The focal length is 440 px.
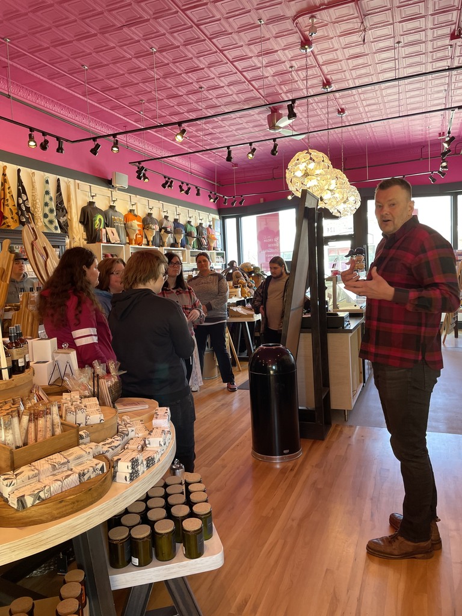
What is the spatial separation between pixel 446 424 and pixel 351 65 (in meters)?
4.86

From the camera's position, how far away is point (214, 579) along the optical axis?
210 cm

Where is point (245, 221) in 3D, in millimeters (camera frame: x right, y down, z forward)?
(405, -2491, 12727)

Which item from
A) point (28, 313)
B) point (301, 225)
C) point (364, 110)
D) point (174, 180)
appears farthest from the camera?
point (174, 180)

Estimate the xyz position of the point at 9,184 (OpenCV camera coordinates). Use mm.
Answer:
(-3011, -1671, 6031)

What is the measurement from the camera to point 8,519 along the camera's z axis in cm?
102

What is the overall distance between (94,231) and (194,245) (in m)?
3.55

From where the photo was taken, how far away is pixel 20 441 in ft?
3.83

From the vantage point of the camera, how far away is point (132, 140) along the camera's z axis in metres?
8.65

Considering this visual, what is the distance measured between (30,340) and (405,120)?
28.3 ft

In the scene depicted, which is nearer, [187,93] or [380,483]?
[380,483]

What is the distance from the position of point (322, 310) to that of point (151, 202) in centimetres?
648

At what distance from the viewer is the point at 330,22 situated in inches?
196

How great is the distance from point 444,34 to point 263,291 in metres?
3.78

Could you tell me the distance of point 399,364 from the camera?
2.09 metres

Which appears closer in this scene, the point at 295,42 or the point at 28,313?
the point at 28,313

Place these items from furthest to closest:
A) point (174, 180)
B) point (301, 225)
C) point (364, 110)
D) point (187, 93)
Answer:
point (174, 180) > point (364, 110) > point (187, 93) > point (301, 225)

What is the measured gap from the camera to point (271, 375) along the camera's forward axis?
330cm

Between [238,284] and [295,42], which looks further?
[238,284]

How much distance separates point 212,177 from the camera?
12.2m

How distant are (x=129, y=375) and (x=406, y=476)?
146 centimetres

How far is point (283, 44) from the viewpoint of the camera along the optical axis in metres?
5.41

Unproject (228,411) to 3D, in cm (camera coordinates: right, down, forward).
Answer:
(-3, 108, 467)
